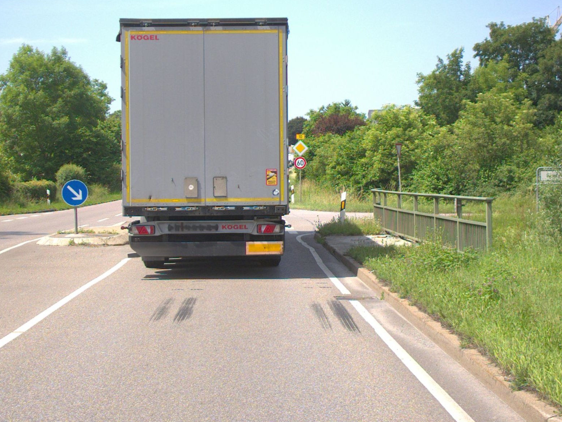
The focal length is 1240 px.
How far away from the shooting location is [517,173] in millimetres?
54474

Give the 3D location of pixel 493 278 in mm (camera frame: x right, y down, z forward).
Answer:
(2528, 793, 14791)

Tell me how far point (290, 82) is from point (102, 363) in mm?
8717

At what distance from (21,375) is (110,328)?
3.12 m

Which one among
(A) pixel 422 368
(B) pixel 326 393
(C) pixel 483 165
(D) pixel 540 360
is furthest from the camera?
(C) pixel 483 165

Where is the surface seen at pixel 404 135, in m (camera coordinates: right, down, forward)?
(6.29, -3.85, 63.54)

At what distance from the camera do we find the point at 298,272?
2026 centimetres

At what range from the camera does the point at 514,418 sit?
821cm

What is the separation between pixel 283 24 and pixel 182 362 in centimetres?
884

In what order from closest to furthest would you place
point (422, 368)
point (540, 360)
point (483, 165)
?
point (540, 360)
point (422, 368)
point (483, 165)

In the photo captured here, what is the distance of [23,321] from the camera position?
43.9ft

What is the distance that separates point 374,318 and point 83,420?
6283 millimetres

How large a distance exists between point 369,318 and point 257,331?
1704 millimetres

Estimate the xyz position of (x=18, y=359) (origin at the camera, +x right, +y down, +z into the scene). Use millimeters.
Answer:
(-2250, 1266, 10584)

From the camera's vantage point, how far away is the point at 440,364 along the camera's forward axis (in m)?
10.5

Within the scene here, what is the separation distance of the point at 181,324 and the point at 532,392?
5618 mm

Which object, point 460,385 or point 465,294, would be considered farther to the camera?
point 465,294

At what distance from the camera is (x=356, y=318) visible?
13939 millimetres

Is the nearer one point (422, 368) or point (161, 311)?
point (422, 368)

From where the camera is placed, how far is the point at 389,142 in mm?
63906

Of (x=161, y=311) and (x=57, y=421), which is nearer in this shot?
(x=57, y=421)

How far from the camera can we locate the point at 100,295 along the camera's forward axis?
1638cm

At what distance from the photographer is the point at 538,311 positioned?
448 inches
